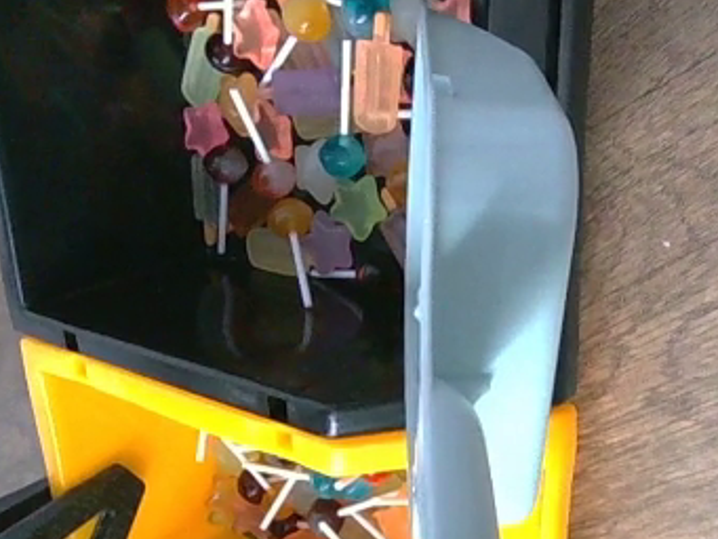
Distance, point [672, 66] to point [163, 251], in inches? 7.4 inches
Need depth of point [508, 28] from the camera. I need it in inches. 6.8 inches
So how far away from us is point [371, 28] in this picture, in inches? 9.5 inches
